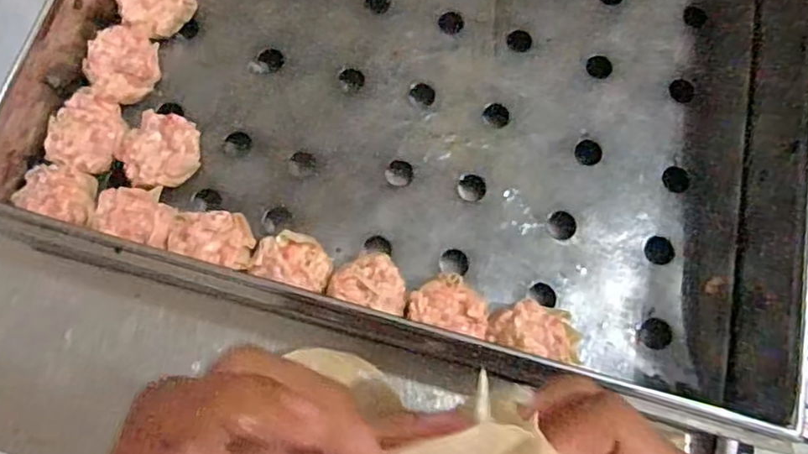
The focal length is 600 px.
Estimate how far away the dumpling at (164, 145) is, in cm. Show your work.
Edge pixels: (120, 150), (201, 150)
Actual span: about 4.5 cm
Span in pixels = 201 - 120 = 81 px
Distance from the camera = focal length * actual span / span in pixels = 600 * 4.5 / 81 = 33.3 cm
